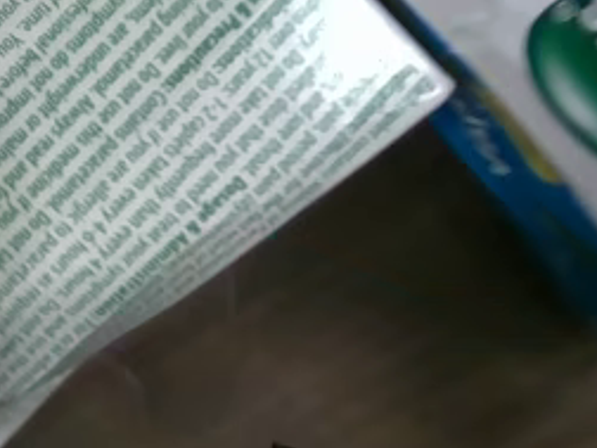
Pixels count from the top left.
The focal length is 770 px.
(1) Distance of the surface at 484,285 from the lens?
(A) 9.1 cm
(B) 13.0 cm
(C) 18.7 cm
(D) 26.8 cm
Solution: B
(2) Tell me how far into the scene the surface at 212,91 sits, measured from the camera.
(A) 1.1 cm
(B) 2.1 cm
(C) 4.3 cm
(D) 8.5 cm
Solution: D
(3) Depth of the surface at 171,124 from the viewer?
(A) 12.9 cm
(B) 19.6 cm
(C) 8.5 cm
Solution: C
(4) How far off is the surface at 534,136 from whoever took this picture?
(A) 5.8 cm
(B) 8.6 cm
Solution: B
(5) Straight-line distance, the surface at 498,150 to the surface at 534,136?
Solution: 0.4 cm
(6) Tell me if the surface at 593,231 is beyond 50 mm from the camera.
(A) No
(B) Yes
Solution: B
